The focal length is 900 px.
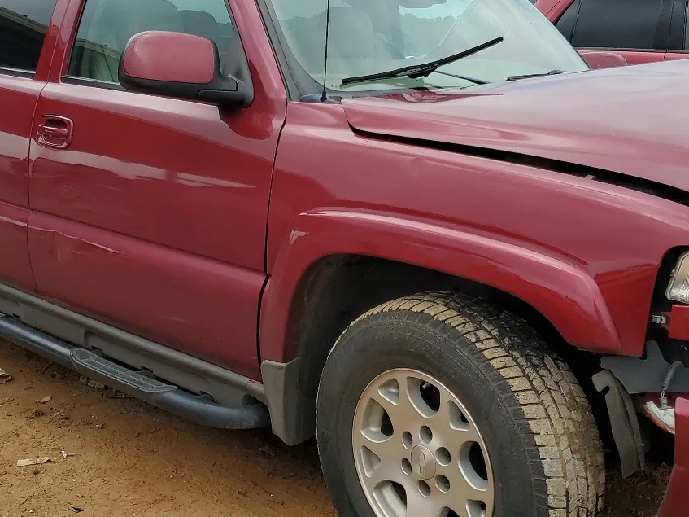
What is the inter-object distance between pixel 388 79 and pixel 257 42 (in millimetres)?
416

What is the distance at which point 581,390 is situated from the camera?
86.8 inches

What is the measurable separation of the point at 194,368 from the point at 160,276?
12.5 inches

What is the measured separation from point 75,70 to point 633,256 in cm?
218

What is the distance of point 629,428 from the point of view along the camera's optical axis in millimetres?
2122

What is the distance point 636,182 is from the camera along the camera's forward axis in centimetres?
203

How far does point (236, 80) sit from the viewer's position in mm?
2657

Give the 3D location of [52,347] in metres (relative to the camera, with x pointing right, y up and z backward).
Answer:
(-1.11, -0.34, -3.44)

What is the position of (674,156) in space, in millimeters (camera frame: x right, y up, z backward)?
(742, 229, -1999)

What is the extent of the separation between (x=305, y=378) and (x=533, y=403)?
0.81 meters

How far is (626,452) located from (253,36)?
159 cm

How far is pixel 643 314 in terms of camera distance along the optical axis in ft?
6.39

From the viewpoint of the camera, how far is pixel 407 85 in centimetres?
278

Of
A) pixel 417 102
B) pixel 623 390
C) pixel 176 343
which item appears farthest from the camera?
pixel 176 343

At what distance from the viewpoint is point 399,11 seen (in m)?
3.06

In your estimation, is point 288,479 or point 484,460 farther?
point 288,479

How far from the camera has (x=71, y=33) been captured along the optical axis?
10.8 feet

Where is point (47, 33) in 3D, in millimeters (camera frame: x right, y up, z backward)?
(-1102, 835, -3366)

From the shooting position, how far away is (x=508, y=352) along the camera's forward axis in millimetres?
2186

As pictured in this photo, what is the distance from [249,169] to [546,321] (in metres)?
0.97

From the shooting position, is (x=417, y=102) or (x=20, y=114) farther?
(x=20, y=114)

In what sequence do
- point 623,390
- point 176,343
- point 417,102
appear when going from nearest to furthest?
point 623,390
point 417,102
point 176,343

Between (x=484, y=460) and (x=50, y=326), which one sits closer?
(x=484, y=460)
